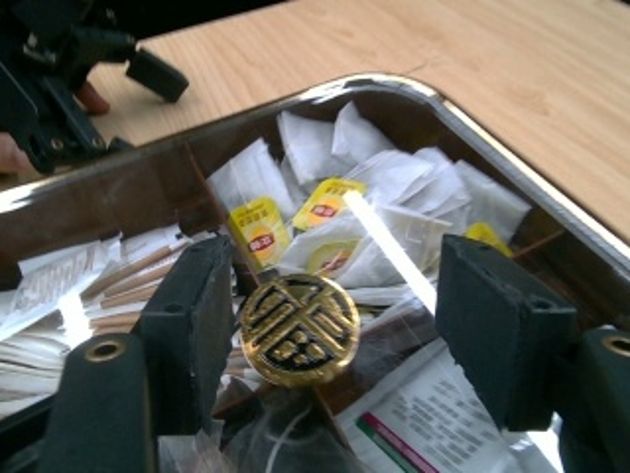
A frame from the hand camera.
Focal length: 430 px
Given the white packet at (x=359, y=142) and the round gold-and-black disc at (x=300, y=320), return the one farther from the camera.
The white packet is the more distant one.
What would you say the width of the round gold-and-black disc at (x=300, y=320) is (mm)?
32 millimeters or so.
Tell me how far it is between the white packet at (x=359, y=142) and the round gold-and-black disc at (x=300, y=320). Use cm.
Roughly 13.0 centimeters.
